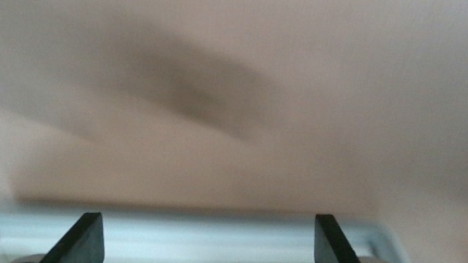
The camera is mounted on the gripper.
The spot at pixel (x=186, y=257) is 22 mm above the table.
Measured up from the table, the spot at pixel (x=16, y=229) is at 20 mm.
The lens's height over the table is 175 mm.
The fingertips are 67 mm off the table.
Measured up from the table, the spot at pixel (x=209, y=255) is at 21 mm.
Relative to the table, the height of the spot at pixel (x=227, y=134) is 0 mm.
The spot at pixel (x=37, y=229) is 19 mm above the table.
